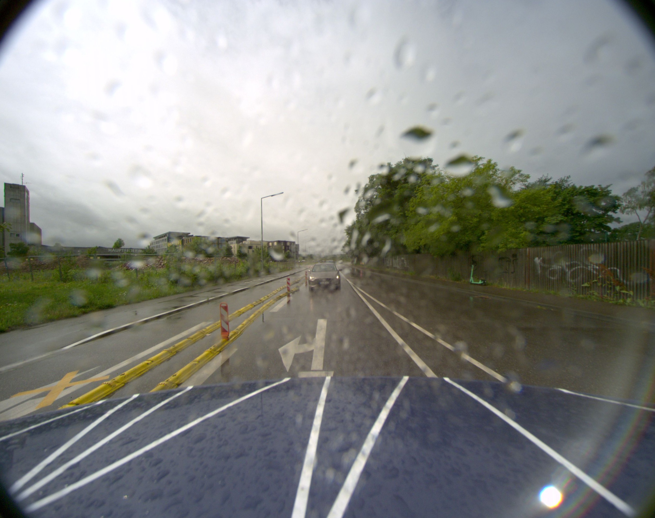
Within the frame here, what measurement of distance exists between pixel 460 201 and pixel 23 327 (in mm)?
19029

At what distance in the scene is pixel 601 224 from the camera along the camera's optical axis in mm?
42023

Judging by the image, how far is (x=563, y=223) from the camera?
49.8m

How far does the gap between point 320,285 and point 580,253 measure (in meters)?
10.7

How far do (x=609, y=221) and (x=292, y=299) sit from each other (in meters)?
61.9

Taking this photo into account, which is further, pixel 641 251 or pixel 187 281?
pixel 187 281

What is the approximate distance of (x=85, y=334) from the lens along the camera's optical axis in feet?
18.1

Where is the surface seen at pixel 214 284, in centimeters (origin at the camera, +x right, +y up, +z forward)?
(-758, -151, 1528)

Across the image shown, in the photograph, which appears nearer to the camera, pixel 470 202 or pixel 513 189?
pixel 470 202

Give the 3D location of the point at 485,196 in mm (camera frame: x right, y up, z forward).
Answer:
(10490, 4345, 15389)

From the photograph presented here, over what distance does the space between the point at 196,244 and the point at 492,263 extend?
6955 centimetres

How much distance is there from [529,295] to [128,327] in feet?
47.9

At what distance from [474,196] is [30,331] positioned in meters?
19.2

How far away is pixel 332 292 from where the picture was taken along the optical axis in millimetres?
11947

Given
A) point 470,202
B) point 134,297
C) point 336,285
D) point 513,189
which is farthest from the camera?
point 513,189

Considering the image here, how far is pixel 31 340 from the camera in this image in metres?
5.09

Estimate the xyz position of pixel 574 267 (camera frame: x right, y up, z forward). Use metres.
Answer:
(9.59, -0.24, 9.00)

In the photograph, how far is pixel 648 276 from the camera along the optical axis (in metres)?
6.64

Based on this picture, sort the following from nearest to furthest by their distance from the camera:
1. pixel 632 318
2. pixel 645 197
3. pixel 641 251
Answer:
pixel 632 318
pixel 641 251
pixel 645 197

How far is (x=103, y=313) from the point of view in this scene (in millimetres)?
7462

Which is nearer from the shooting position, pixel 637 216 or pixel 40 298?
pixel 40 298

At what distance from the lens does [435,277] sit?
18.9 m

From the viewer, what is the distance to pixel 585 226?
42461mm
